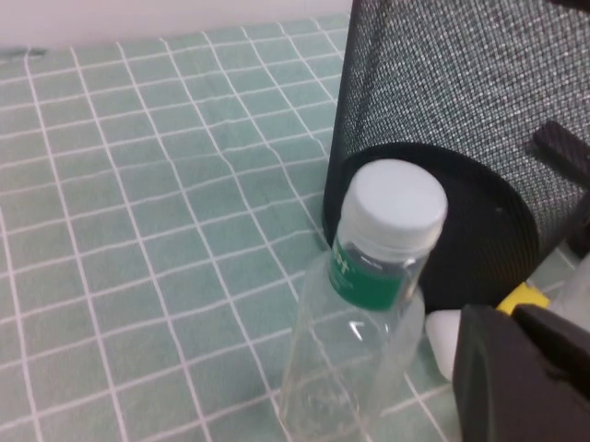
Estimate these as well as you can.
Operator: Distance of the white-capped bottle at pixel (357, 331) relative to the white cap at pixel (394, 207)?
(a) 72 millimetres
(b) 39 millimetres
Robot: a
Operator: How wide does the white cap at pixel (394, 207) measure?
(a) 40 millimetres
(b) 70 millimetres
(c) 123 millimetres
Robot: a
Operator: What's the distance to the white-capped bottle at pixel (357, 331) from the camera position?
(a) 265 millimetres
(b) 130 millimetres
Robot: a
